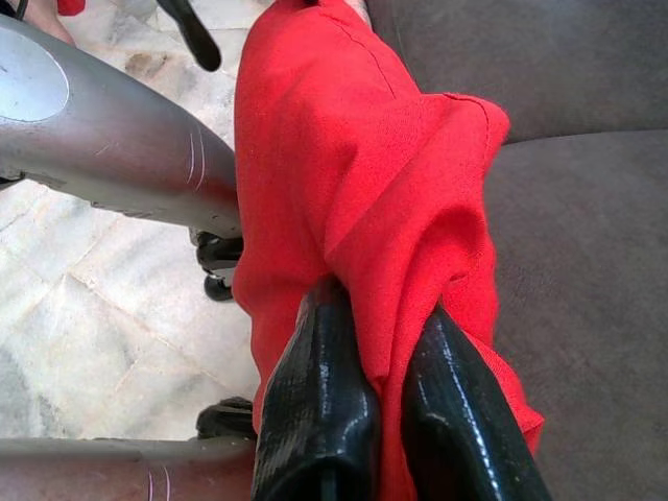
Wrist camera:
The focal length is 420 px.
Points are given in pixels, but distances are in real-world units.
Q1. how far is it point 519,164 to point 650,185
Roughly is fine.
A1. The real-world distance between point 519,164 and point 650,185 is approximately 123mm.

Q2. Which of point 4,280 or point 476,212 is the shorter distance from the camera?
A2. Comparing point 4,280 and point 476,212, the smaller distance from the camera belongs to point 476,212.

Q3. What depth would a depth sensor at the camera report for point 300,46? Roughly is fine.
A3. The distance between the lens and point 300,46 is 187mm.

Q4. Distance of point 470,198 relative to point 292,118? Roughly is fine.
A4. In the real scene, point 292,118 and point 470,198 are separated by 69mm, point to point.

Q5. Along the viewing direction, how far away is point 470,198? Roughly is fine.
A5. Measured from the camera, point 470,198 is 71mm away.

